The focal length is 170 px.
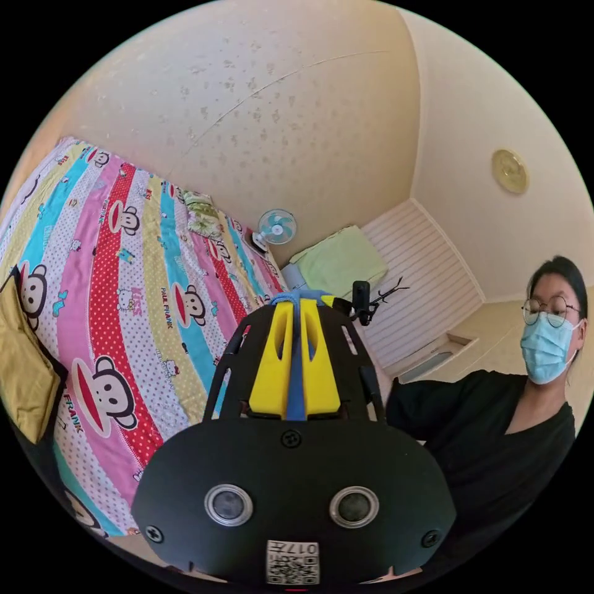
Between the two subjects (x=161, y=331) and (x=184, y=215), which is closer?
(x=161, y=331)

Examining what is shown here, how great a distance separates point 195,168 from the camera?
89.8cm

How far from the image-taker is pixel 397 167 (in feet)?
5.184

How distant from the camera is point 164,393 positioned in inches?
15.48

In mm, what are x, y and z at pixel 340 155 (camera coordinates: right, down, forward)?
(393, -1413, 1284)

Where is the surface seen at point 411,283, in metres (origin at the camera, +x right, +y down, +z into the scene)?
(1.699, -0.305, 2.293)

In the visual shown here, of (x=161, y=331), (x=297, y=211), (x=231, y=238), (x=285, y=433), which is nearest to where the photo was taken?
(x=285, y=433)

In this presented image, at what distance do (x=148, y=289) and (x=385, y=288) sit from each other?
2.710 meters

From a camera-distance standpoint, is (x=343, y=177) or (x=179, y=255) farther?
(x=343, y=177)

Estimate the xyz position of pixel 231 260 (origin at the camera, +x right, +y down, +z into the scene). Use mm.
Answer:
(-472, -296, 1139)

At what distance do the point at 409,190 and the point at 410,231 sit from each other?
2.247ft

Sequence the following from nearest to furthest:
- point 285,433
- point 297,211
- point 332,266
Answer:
point 285,433 < point 297,211 < point 332,266

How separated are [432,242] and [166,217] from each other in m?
3.208

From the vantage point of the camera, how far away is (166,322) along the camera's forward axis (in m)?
0.533

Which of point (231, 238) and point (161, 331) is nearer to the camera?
point (161, 331)

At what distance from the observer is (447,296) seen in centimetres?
203.9

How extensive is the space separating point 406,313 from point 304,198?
212.1cm

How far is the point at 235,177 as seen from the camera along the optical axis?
1.131 m

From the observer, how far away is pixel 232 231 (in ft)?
4.551

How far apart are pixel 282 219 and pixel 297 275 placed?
114.6 cm

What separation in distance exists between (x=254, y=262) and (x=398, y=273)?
2.115 m

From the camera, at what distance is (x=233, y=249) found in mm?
1259

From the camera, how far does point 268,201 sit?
1.510 metres
